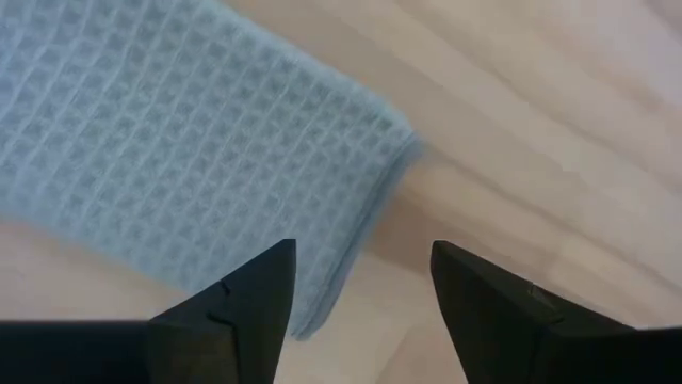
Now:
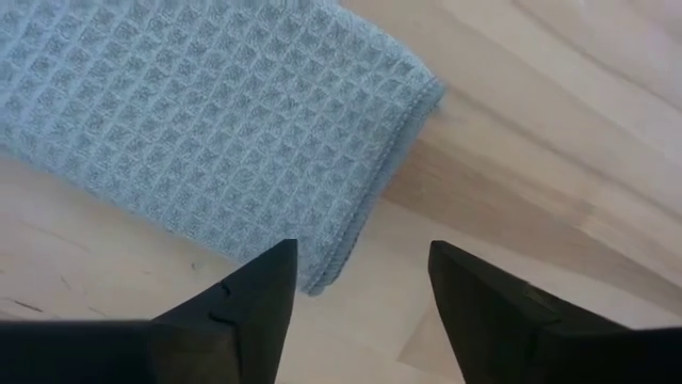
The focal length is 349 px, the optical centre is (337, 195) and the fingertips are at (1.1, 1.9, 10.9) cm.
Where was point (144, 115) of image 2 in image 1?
[134, 173]
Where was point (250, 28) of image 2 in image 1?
[237, 87]
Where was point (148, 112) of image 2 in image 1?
[139, 169]
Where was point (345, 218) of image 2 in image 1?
[331, 266]
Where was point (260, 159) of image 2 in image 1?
[247, 211]
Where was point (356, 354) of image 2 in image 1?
out of view
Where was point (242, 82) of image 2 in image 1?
[229, 137]
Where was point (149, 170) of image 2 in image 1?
[140, 225]
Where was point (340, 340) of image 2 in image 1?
out of view
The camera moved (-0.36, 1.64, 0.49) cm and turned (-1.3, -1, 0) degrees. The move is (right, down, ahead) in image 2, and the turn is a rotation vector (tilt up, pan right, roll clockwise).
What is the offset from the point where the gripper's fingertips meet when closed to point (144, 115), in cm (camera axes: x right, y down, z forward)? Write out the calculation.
In image 1: (134, 173)
Lens distortion: small
With the camera's turn undone = (134, 173) rotated by (1.3, 1, 0) degrees = (142, 165)
Shift in y = 165 - 115 = 50 px
Pixels from centre = 165 - 195 = -30 px
Depth = (focal length · move down - pixels from centre · move ahead) / shift = (349 · 1.64 - (-30) · 0.49) / 50 = (572.36 - (-14.7)) / 50 = 587.06 / 50 = 11.7 cm
Right of the camera = (x - centre x) · depth / focal length = (144 - 337) · 11.7 / 349 = -6.5 cm
Down from the camera = (y - centre y) · depth / focal length = (115 - 195) · 11.7 / 349 = -2.7 cm
From the fingertips = (right, down, depth) - fingertips = (-6.5, -2.7, 11.7) - (1.1, 1.9, 10.9) = (-7.6, -4.6, 0.8) cm
Between the fingers? no
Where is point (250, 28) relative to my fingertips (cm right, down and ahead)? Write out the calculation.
In image 1: (237, 87)
Lens distortion: small
With the camera's turn undone = (237, 87) rotated by (1.3, 1, 0) degrees = (243, 79)
Shift in y = 79 - 28 = 51 px
Pixels from centre = 79 - 195 = -116 px
Depth = (focal length · move down - pixels from centre · move ahead) / shift = (349 · 1.64 - (-116) · 0.49) / 51 = (572.36 - (-56.84)) / 51 = 629.2 / 51 = 12.3 cm
Right of the camera = (x - centre x) · depth / focal length = (250 - 337) · 12.3 / 349 = -3.1 cm
Down from the camera = (y - centre y) · depth / focal length = (28 - 195) · 12.3 / 349 = -5.9 cm
From the fingertips = (right, down, depth) - fingertips = (-3.1, -5.9, 12.3) - (1.1, 1.9, 10.9) = (-4.2, -7.8, 1.4) cm
Between the fingers? no
